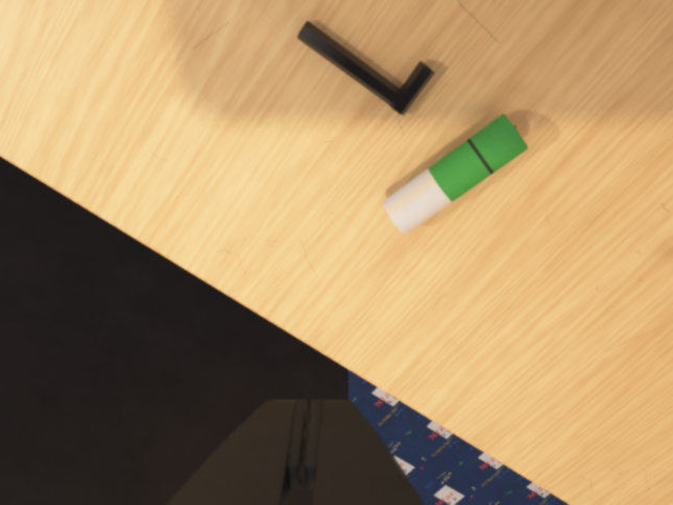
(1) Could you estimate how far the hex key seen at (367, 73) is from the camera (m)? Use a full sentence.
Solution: The hex key seen at (367, 73) sits 0.180 meters from the camera.
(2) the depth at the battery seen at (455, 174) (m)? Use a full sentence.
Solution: The range from the camera to the battery seen at (455, 174) is 0.185 meters.
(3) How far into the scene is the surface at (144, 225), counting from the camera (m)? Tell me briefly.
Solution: The depth of the surface at (144, 225) is 0.212 meters.
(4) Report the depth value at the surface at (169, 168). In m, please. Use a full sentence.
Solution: From where the picture was taken, the surface at (169, 168) is about 0.202 meters away.
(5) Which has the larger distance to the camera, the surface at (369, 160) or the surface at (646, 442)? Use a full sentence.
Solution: Between the surface at (646, 442) and the surface at (369, 160), the one that lies farther from the camera is the surface at (646, 442).
